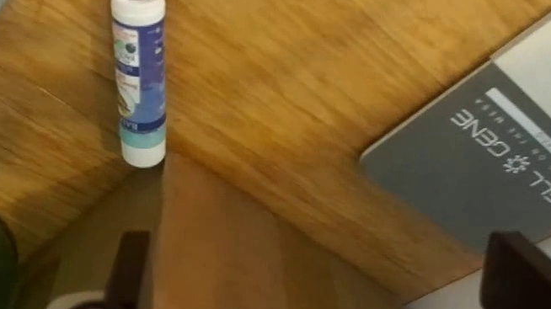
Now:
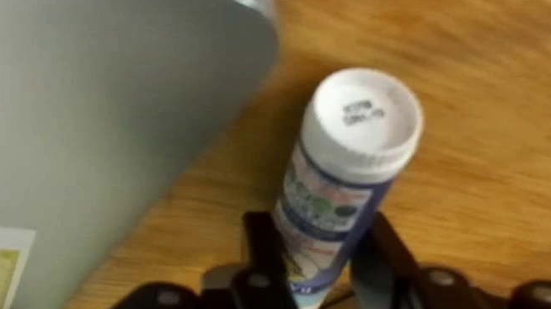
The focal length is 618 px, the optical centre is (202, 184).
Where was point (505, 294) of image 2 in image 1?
[266, 199]
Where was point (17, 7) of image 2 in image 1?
out of view
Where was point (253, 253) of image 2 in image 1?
on the gripper
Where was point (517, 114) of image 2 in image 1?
out of view
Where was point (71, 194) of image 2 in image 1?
out of view
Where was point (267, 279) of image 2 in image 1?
on the gripper
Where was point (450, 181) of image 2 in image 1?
[210, 39]
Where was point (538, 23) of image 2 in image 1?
out of view
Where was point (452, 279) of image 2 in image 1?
on the gripper
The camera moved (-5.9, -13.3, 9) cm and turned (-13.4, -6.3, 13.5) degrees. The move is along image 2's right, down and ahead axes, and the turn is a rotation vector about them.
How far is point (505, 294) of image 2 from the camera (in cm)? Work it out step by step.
Match in image 1: (266, 199)
Lens distortion: small
Corrected for the turn = (266, 199) rotated by (13.4, 6.3, -13.5) degrees = (322, 28)
Shift in y = 28 − 294 = -266 px
Pixels from centre = 28 − 184 = -156 px
Depth = (focal length × move down − pixels from centre × move ahead) ÷ shift = (618 × (-13.3) − (-156) × 9) ÷ (-266) = (-8219.4 − (-1404)) ÷ (-266) = -6815.4 ÷ (-266) = 25.6 cm
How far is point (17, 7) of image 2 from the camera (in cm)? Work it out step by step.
Match in image 1: out of view, so can't triangulate
Estimated depth ≈ 9.3 cm
